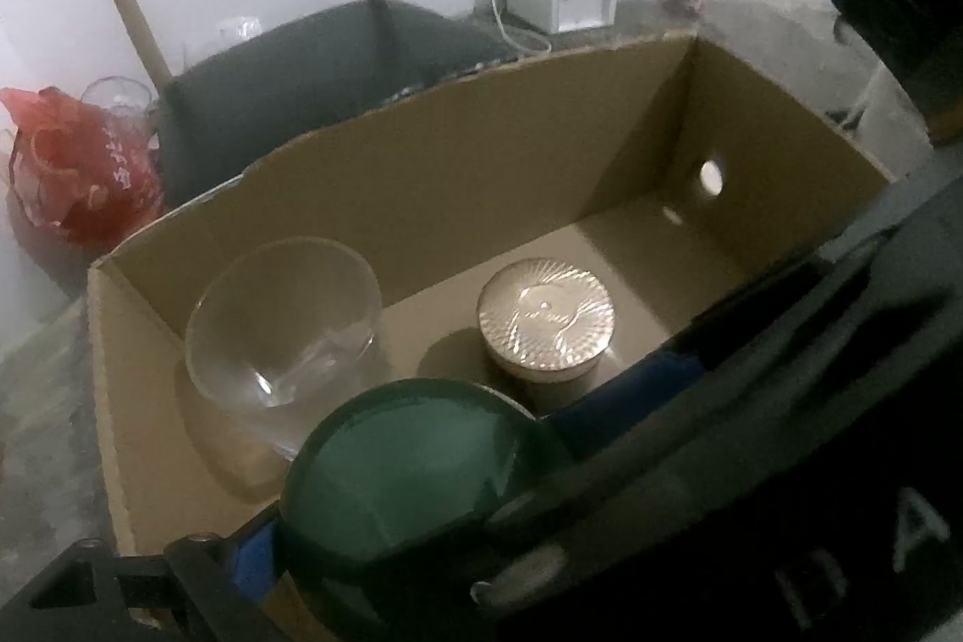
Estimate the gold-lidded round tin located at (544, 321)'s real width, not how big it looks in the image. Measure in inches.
2.2 inches
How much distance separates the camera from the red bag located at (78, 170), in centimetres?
It's about 70.2 centimetres away.
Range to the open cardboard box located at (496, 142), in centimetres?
Its depth is about 21.9 centimetres.
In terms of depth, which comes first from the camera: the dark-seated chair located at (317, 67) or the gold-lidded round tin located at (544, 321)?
The gold-lidded round tin is nearer the lens.
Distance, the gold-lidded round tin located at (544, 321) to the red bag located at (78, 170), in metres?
I'd say 0.926 metres.
